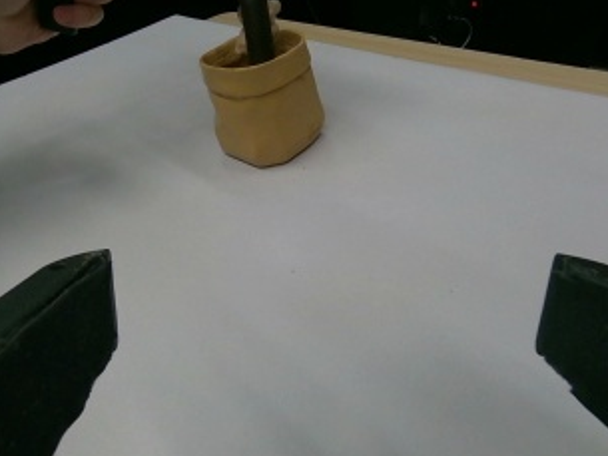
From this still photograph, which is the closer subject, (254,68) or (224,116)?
(254,68)

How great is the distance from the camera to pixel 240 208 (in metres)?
0.291

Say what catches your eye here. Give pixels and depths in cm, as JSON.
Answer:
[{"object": "pouch", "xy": [264, 102], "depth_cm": 28.9}]

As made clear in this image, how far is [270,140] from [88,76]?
34.8cm

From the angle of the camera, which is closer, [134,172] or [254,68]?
[254,68]

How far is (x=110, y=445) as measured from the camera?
18.2cm

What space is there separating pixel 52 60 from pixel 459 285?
0.671 meters

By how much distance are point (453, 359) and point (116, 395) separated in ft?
0.511

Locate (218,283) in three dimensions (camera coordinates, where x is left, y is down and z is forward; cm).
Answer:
(4.9, 3.2, 24.4)

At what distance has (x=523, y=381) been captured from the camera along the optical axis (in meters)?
0.182

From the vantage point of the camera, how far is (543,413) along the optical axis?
17.2 centimetres

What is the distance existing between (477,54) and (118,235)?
0.414 meters

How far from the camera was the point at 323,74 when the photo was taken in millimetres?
434

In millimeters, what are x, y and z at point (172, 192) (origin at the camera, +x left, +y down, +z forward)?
(97, -27, 316)

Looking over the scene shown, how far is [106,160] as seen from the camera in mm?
363

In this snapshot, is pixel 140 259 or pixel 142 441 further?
pixel 140 259

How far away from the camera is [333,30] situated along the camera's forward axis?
58.0cm

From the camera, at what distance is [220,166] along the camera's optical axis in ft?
1.092
